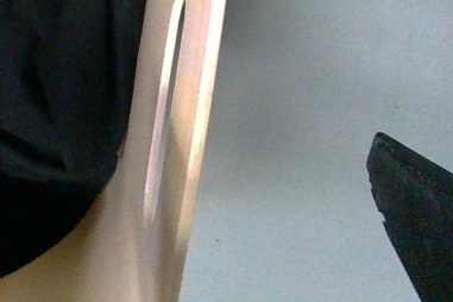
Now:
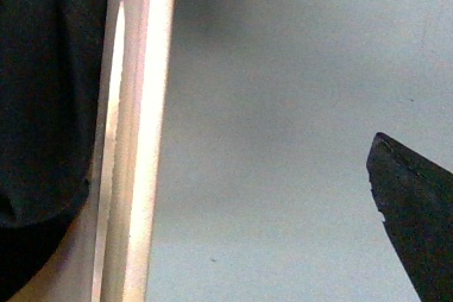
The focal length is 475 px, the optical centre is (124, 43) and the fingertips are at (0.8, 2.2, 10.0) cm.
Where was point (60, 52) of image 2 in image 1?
[107, 41]
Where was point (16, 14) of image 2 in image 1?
[74, 7]
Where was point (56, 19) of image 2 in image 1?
[106, 13]
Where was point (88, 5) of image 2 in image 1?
[132, 4]
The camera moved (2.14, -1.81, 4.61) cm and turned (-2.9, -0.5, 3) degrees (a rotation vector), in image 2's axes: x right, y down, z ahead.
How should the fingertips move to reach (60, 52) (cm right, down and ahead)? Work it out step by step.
Match in image 1: (107, 41)
Lens distortion: small
Without the rotation = (107, 41) rotated by (2.9, 0.5, -3) degrees = (110, 18)
Parallax in x = 110 − 60 = 50 px
Pixels from centre = 110 − 124 = -14 px
Depth = (focal length × move right − pixels from centre × move ahead) ÷ parallax = (475 × 2.14 − (-14) × 4.61) ÷ 50 = (1016.5 − (-64.54)) ÷ 50 = 1081.04 ÷ 50 = 21.6 cm
Right of the camera = (x − centre x) × depth ÷ focal length = (60 − 124) × 21.6 ÷ 475 = -2.9 cm
Down from the camera = (y − centre y) × depth ÷ focal length = (52 − 43) × 21.6 ÷ 475 = 0.4 cm
From the fingertips = (right, down, depth) − fingertips = (-2.9, 0.4, 21.6) − (0.8, 2.2, 10.0) = (-3.7, -1.8, 11.6) cm
Would the fingertips close on that exact spot? no
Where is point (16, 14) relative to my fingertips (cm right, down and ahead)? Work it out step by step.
Match in image 1: (74, 7)
Lens distortion: small
Without the rotation = (74, 7) rotated by (2.9, 0.5, -3) degrees = (75, -15)
Parallax in x = 75 − 16 = 59 px
Pixels from centre = 75 − 124 = -49 px
Depth = (focal length × move right − pixels from centre × move ahead) ÷ parallax = (475 × 2.14 − (-49) × 4.61) ÷ 59 = (1016.5 − (-225.89)) ÷ 59 = 1242.39 ÷ 59 = 21.1 cm
Right of the camera = (x − centre x) × depth ÷ focal length = (16 − 124) × 21.1 ÷ 475 = -4.8 cm
Down from the camera = (y − centre y) × depth ÷ focal length = (14 − 43) × 21.1 ÷ 475 = -1.3 cm
From the fingertips = (right, down, depth) − fingertips = (-4.8, -1.3, 21.1) − (0.8, 2.2, 10.0) = (-5.6, -3.5, 11.1) cm
Would the fingertips close on that exact spot? no
